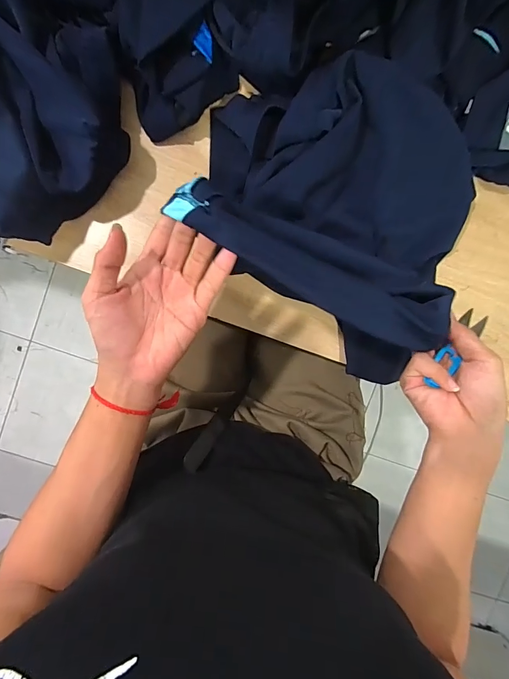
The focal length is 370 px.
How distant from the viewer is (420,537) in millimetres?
357

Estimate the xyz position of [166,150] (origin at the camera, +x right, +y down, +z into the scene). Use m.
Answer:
(-0.117, -0.250, 0.487)

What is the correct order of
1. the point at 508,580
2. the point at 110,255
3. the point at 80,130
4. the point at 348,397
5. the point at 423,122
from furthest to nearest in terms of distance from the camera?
the point at 508,580 > the point at 348,397 > the point at 423,122 > the point at 80,130 > the point at 110,255

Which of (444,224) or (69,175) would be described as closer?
(69,175)

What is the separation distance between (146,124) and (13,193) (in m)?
0.188

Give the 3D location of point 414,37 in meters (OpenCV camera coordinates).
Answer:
(0.177, -0.334, 0.407)

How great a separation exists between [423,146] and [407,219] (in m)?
0.091

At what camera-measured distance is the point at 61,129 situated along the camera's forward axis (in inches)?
16.28

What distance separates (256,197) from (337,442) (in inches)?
14.38

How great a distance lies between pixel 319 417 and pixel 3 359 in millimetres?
1257

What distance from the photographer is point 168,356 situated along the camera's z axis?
1.102 ft

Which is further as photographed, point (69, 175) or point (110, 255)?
point (69, 175)

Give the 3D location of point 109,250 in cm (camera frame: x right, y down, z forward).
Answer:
(-11.9, -7.4, 30.2)

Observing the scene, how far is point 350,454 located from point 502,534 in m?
1.525

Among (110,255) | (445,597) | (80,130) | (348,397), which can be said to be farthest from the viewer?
(348,397)

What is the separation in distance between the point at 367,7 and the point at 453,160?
204mm

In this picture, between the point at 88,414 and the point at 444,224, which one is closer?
the point at 88,414

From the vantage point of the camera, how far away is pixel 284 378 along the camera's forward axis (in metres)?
0.571

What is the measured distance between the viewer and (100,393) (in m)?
0.348

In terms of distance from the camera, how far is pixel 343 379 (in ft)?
1.887

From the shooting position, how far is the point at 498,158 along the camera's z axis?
474 mm

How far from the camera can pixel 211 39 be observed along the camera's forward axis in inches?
16.19

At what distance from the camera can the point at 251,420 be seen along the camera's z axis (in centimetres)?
53.6
